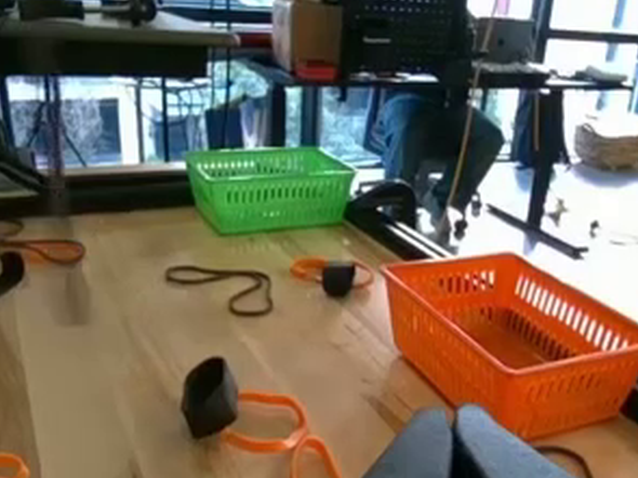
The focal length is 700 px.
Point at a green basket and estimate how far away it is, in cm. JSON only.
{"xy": [282, 187], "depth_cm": 66.0}
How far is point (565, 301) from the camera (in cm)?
46.6
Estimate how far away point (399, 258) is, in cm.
64.0
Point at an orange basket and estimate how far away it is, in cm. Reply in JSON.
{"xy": [522, 349], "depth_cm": 48.5}
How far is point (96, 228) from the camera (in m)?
0.654
